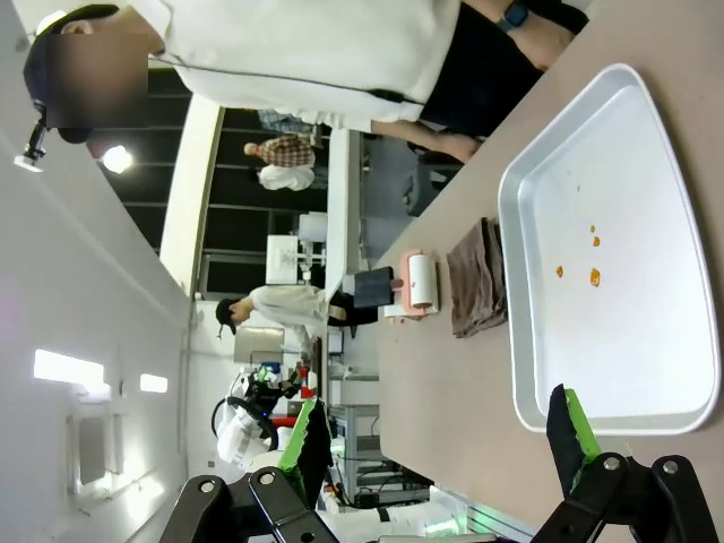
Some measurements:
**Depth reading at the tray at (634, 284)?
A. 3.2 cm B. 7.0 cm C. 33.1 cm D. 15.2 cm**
C.

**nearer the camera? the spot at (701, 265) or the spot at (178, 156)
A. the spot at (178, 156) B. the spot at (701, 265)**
B.

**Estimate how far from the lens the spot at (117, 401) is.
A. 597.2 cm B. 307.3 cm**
B.

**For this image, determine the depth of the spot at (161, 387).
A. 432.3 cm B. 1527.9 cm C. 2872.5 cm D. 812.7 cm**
A.

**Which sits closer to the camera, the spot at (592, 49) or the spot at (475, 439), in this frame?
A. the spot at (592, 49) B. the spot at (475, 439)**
A.

